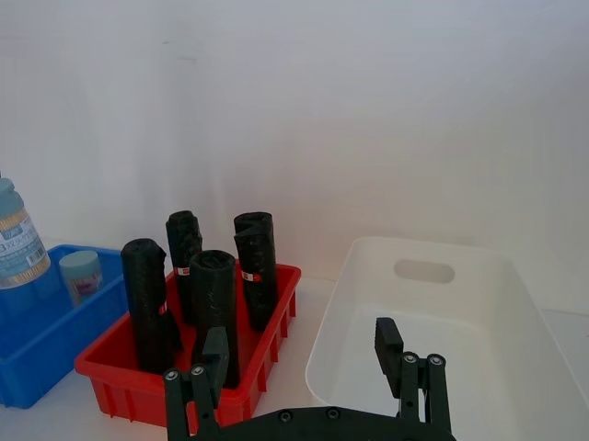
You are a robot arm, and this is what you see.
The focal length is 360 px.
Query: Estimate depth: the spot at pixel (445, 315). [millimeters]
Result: around 496 mm
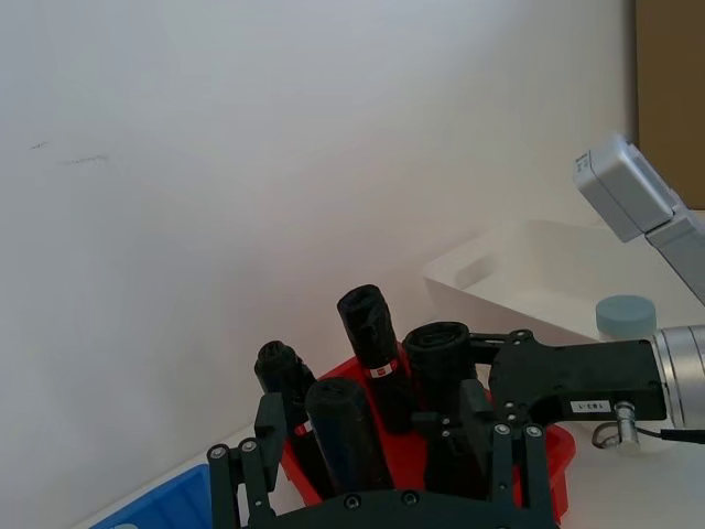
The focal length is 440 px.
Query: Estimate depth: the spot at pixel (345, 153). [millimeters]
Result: around 542 mm
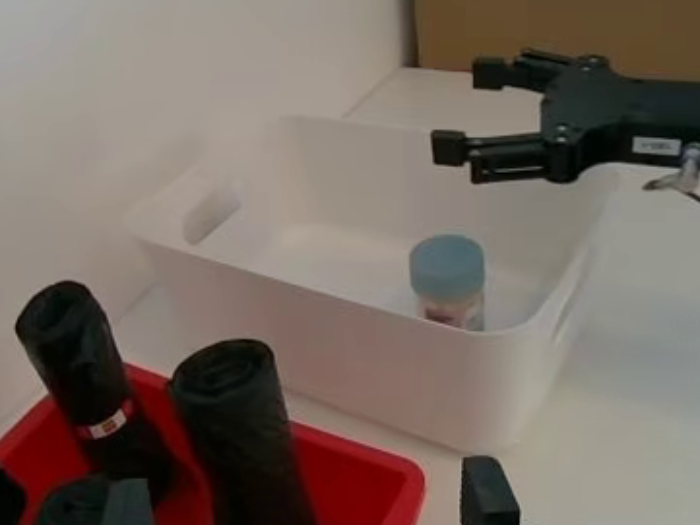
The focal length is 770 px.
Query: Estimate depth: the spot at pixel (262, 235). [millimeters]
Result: around 669 mm
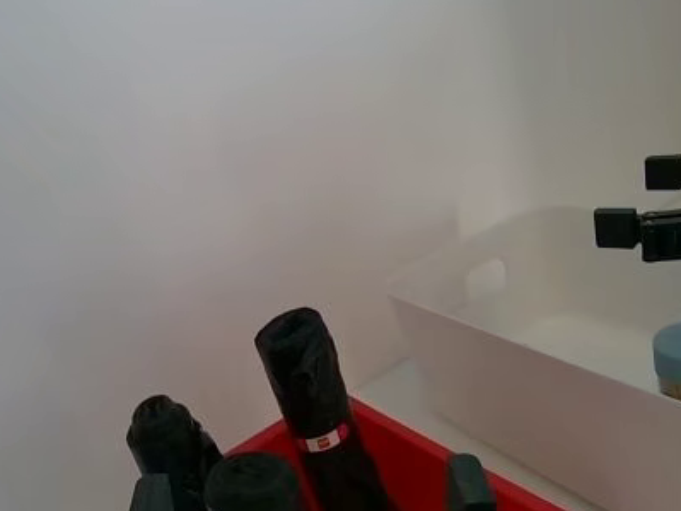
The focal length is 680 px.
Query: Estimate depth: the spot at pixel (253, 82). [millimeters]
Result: around 531 mm
